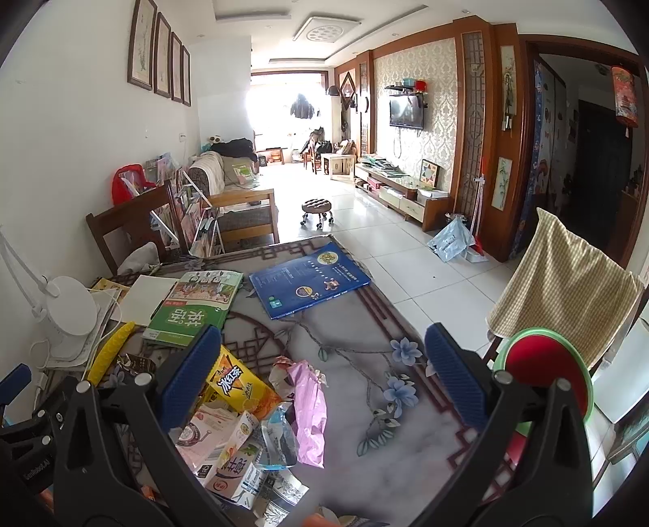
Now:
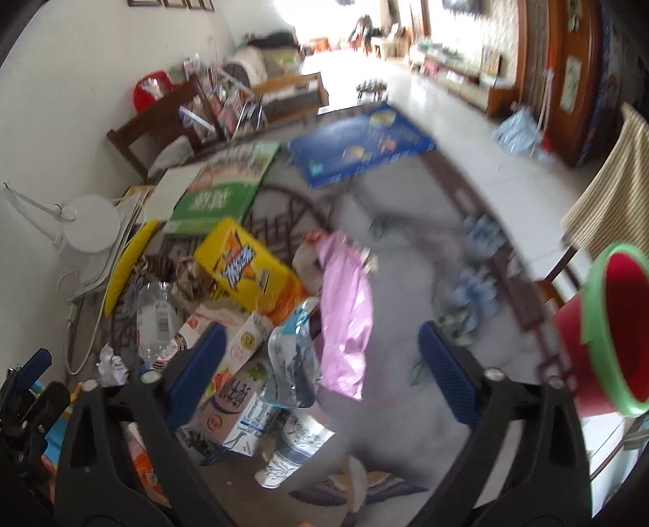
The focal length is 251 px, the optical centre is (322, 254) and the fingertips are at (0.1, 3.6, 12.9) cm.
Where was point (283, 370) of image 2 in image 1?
[275, 443]
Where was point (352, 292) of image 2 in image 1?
[313, 397]
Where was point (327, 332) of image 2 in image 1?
[299, 422]
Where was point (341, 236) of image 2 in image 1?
[305, 364]
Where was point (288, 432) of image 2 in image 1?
[277, 487]
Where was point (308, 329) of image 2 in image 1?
[286, 420]
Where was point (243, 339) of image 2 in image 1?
[241, 428]
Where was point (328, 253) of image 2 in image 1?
[297, 374]
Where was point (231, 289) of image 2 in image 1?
[224, 394]
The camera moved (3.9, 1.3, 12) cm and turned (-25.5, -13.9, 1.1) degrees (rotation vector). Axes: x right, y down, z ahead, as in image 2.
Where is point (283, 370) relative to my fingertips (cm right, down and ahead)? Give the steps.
In image 1: (275, 443)
Lens distortion: too large to triangulate
Depth ≈ 16.1 cm
Right of the camera ≈ -2.8 cm
Down from the camera ≈ 8.1 cm
From the fingertips = (right, down, depth) - fingertips = (-2.8, 8.1, 16.1) - (0.1, 3.6, 12.9) = (-2.9, 4.5, 3.2) cm
If I closed now, would that point be between the fingertips? no
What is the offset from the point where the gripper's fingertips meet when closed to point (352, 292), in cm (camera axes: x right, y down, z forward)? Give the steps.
In image 1: (313, 397)
Lens distortion: too large to triangulate
Depth ≈ 17.9 cm
Right of the camera = (x - centre x) · depth / focal length = (352 - 322) · 17.9 / 251 = 2.1 cm
Down from the camera = (y - centre y) · depth / focal length = (292 - 254) · 17.9 / 251 = 2.7 cm
From the fingertips = (right, down, depth) - fingertips = (2.1, 2.7, 17.9) - (0.1, 3.6, 12.9) = (2.0, -0.9, 5.0) cm
If I closed now, would that point be between the fingertips? no
